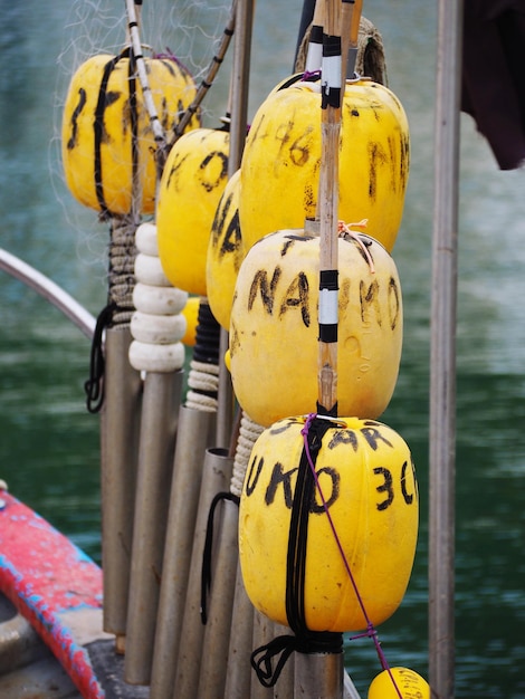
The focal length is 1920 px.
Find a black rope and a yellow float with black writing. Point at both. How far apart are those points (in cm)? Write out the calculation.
Black rope: pixel (298, 575), depth: about 245.8 cm
Yellow float with black writing: pixel (353, 513), depth: about 244.8 cm
Gap across the image: about 10.7 cm
Depth gap = 245.8 - 244.8 = 1.0 cm
Total distance = sqrt(gap across the image^2 + depth gap^2) = sqrt(10.7^2 + 1.0^2) = 10.7 cm
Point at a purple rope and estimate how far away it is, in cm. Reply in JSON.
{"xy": [345, 561], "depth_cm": 245.2}
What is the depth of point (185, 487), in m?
3.434
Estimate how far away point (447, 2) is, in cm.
240.3
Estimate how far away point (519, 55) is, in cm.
286.0
